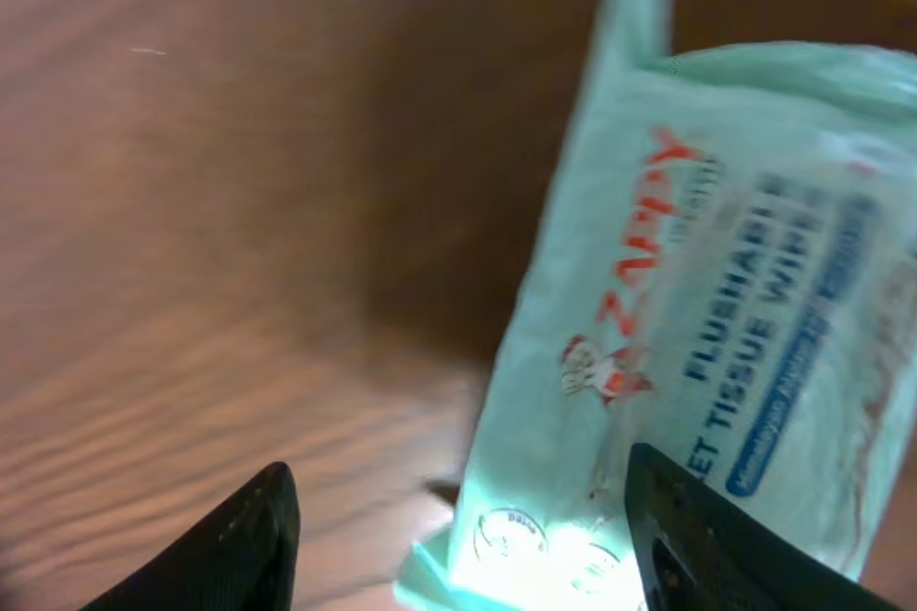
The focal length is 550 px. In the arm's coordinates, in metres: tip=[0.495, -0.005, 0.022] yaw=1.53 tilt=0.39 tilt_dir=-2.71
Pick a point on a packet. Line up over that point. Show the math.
Packet: at (761, 280)
Where the gripper would land: (460, 475)
Error right in the image ≈ 0.051 m
Error up in the image ≈ 0.039 m
Image right, in the arm's axes = (cos(yaw), sin(yaw)) = (cos(1.53), sin(1.53)) = (0.041, 0.999)
Image up, in the arm's axes = (-sin(yaw), cos(yaw)) = (-0.999, 0.041)
Move = error right × image right + error up × image up = 0.051 × (0.041, 0.999) + 0.039 × (-0.999, 0.041) = (-0.037, 0.053) m
Target = tip + move = (0.495, -0.005) + (-0.037, 0.053) = (0.458, 0.048) m
Length of the move = √((-0.037)² + 0.053²) = 0.065 m
Lined up to begin with (within 0.02 m)? 0.065 ≥ 0.02, so no
